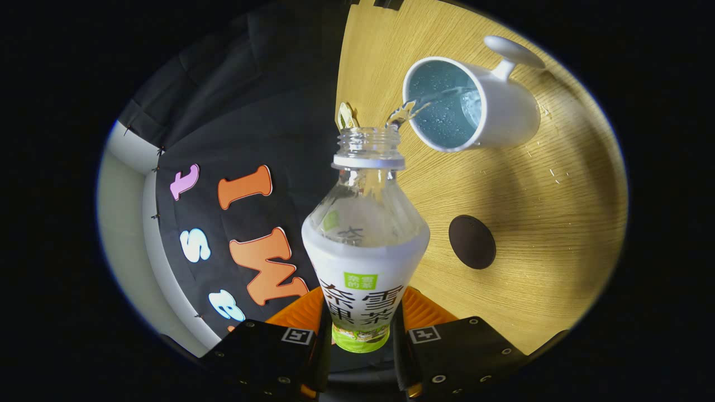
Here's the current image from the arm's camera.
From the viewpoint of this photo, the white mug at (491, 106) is 68 mm away.
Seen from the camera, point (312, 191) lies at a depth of 747 mm.
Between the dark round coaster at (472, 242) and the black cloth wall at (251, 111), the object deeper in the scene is the black cloth wall.
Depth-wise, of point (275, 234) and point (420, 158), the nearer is point (420, 158).
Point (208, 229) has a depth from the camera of 666 mm.
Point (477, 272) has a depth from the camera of 274 mm.
